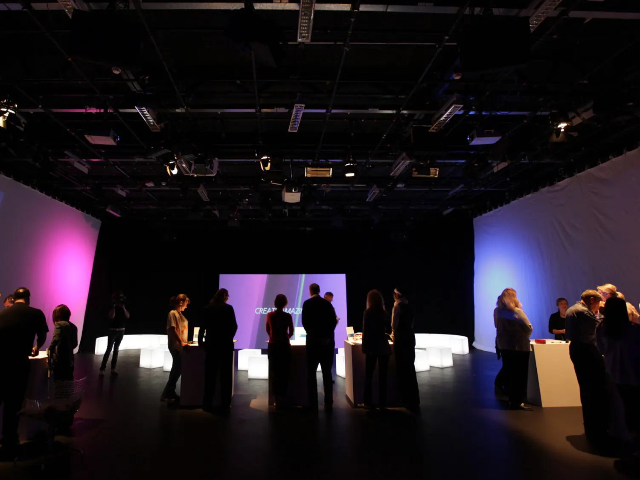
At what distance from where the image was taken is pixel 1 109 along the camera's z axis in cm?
454

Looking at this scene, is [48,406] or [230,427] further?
[230,427]

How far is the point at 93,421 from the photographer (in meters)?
4.09

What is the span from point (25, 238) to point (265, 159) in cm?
519

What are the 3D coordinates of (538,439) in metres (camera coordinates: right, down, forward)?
(2.07, 1.92, 3.97)

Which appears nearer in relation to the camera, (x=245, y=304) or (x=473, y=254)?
(x=245, y=304)

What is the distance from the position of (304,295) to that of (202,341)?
543 centimetres

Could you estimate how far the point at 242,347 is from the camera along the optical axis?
32.2 feet

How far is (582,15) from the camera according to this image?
4050mm

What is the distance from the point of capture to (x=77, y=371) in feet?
22.7

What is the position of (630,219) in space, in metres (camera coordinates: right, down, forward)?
(4.63, -0.30, 6.37)

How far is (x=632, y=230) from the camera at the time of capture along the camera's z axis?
6.32 metres

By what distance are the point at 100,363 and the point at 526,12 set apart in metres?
9.25

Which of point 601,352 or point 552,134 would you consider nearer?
point 601,352

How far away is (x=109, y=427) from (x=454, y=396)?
4.45m

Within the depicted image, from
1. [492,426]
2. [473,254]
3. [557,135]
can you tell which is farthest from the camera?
[473,254]

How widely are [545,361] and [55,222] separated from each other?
9.56 metres

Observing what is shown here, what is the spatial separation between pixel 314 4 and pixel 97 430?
15.2ft

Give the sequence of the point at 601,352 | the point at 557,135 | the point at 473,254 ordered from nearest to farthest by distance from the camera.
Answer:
1. the point at 601,352
2. the point at 557,135
3. the point at 473,254

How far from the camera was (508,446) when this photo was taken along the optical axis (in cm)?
374

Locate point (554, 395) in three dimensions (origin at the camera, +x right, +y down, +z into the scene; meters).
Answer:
(2.93, 1.97, 5.24)

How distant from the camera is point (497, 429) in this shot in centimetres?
426

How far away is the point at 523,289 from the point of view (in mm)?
9116
